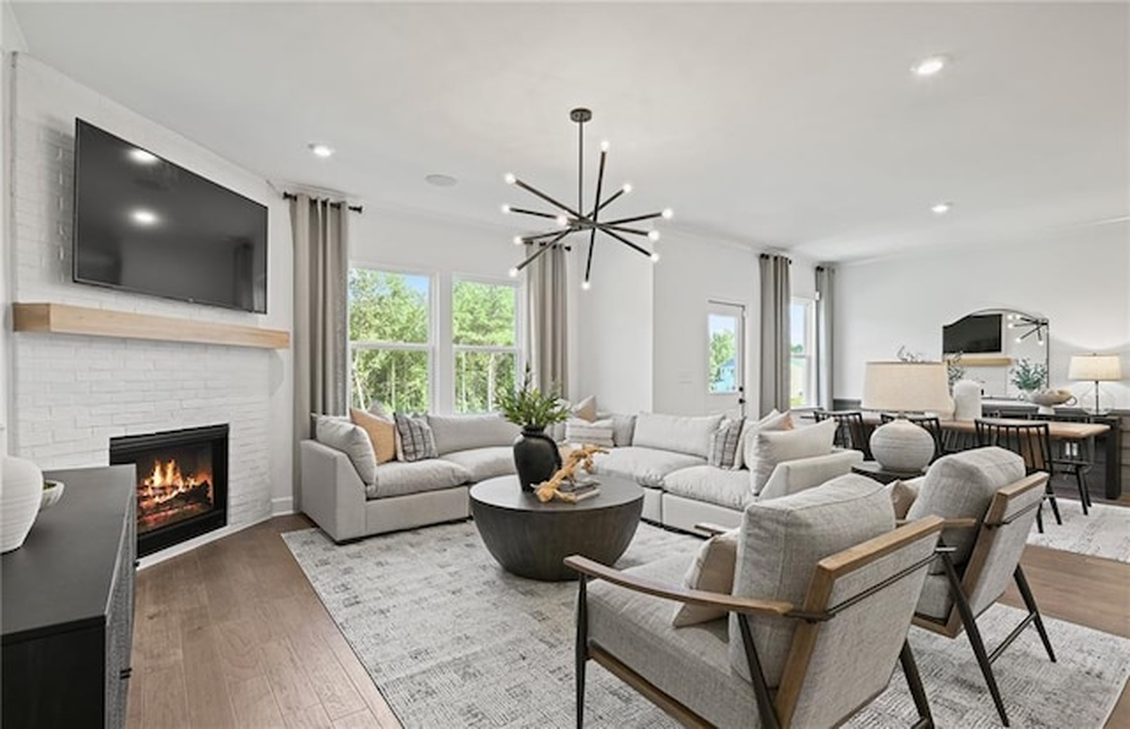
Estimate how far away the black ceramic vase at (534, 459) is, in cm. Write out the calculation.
Opposite edges: (530, 427), (530, 491)
Physical size ≈ 39.5 cm
Apparent size = 491 - 427 = 64 px
Focal length ≈ 560 px
Depth = focal length * physical size / apparent size = 560 * 39.5 / 64 = 345.6 cm
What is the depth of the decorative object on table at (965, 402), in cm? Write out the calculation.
Opposite edges: (967, 379), (967, 421)
Physical size ≈ 38.3 cm
Apparent size = 421 - 379 = 42 px
Depth = focal length * physical size / apparent size = 560 * 38.3 / 42 = 510.7 cm
